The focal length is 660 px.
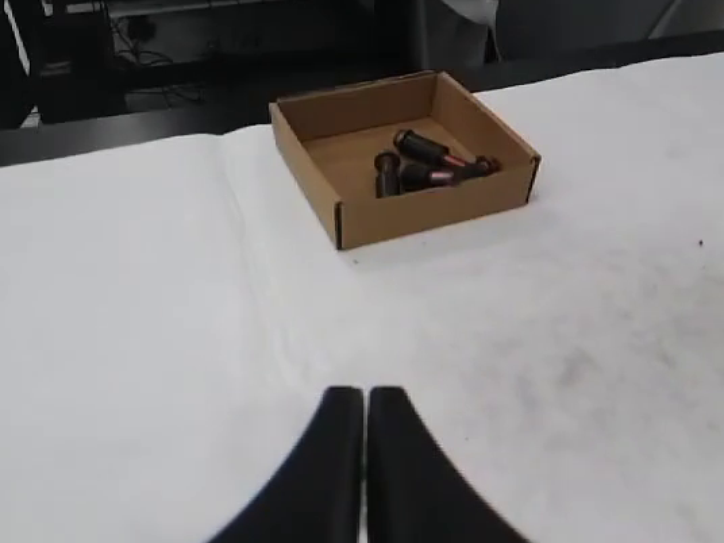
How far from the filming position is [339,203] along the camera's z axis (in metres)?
0.417

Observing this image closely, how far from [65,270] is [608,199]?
37.9 centimetres

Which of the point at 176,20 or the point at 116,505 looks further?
the point at 176,20

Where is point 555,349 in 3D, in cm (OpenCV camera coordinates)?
(10.9, 4.4, 37.8)

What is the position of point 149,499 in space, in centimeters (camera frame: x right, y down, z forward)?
(-9.7, 10.3, 30.7)

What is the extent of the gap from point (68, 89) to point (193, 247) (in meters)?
1.241

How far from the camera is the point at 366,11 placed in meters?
2.481

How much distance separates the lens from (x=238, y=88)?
2.172 m

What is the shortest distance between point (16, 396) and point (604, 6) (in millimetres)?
981

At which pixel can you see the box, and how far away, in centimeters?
(404,151), 52.8 centimeters

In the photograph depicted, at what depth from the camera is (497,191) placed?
0.461 m

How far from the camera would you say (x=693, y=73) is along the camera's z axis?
652mm

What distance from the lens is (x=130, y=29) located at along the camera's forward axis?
2568 millimetres

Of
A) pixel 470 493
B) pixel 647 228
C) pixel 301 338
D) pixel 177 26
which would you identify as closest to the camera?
pixel 470 493

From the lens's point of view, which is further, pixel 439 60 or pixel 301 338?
pixel 439 60

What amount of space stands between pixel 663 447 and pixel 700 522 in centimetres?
3.8

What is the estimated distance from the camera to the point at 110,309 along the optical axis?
402mm

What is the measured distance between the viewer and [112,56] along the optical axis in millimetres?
1830
